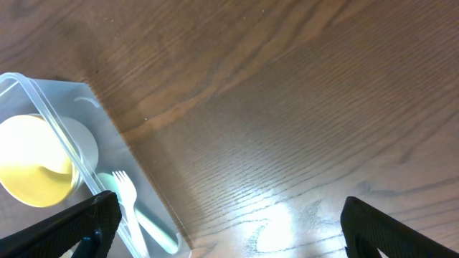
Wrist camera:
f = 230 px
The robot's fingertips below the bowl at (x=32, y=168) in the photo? Yes
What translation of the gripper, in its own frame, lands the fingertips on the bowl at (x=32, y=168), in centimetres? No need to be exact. Left: 27cm; down: 11cm; forward: 19cm
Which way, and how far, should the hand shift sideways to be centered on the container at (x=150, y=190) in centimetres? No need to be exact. Left: 11cm
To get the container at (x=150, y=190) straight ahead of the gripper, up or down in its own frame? Down
